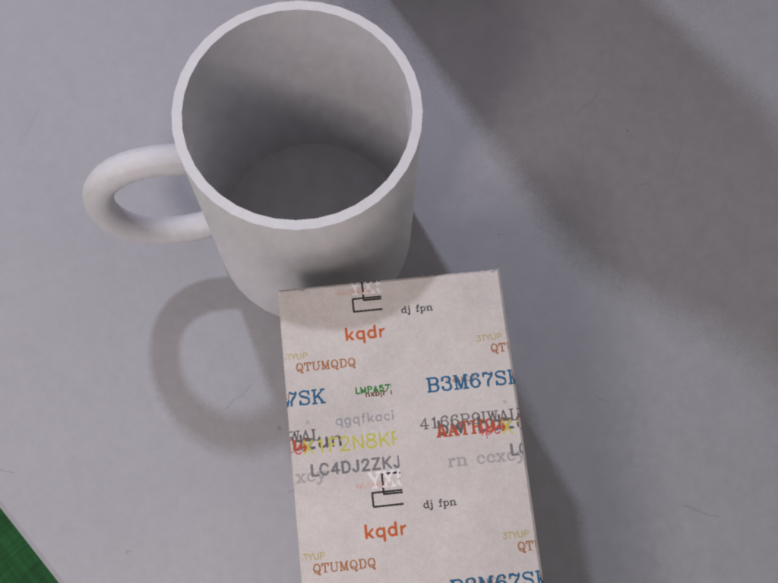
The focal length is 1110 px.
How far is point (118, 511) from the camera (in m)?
0.396
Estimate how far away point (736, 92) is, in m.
0.446
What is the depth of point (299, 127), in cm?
41.8
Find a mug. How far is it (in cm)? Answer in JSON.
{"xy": [285, 152], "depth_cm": 43.2}
